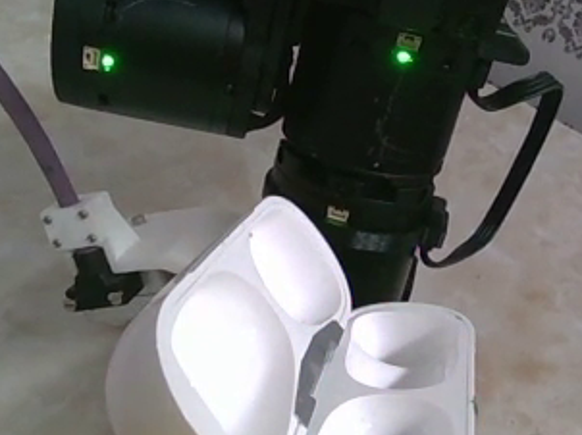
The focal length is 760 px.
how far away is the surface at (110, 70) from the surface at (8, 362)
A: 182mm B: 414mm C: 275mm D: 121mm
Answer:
A
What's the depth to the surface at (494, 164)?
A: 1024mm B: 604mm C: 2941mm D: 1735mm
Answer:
B
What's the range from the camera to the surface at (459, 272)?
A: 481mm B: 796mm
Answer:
A
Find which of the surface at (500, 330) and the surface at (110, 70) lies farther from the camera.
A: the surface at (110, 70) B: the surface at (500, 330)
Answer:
B
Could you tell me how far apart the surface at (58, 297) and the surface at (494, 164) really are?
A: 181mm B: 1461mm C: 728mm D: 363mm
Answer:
D
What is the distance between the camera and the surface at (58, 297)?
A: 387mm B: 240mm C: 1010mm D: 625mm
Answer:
A
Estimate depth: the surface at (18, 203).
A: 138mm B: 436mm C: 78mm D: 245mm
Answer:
B
